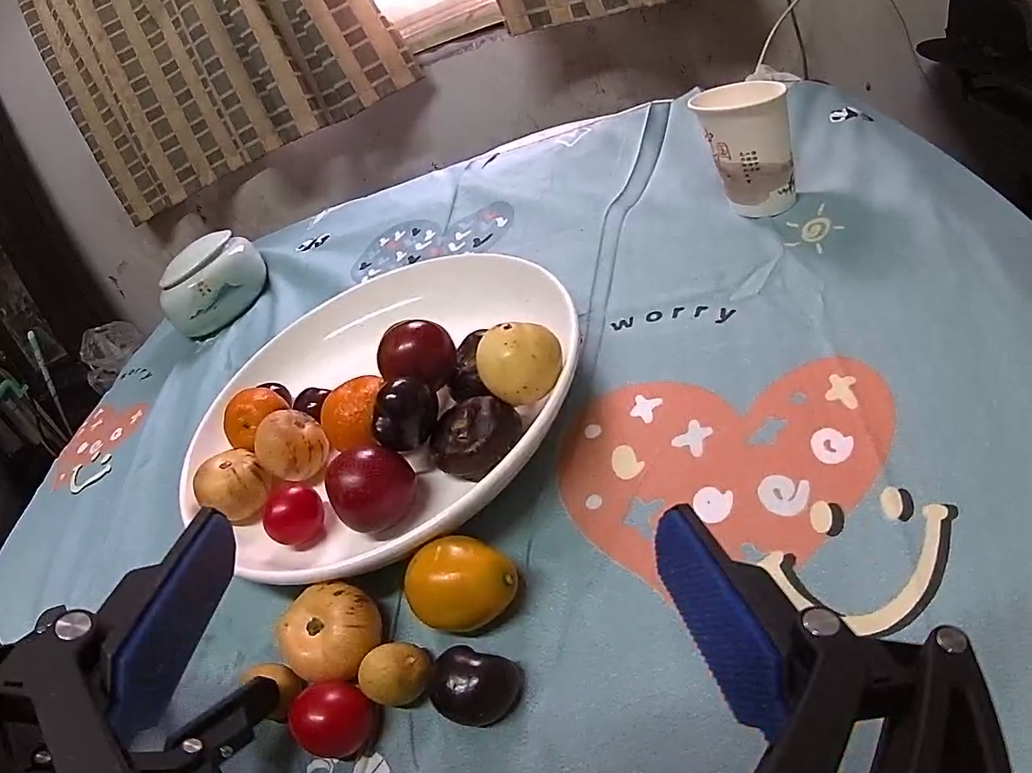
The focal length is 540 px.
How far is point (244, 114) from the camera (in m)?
0.971
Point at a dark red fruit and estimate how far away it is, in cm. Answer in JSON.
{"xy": [370, 484], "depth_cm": 22.3}
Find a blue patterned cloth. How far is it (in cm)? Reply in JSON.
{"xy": [873, 378], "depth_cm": 18.3}
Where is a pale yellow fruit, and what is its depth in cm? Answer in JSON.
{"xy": [230, 484], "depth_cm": 26.9}
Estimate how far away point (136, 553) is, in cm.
31.3
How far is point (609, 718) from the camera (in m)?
0.143
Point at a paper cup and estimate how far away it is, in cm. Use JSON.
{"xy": [742, 119], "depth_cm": 27.2}
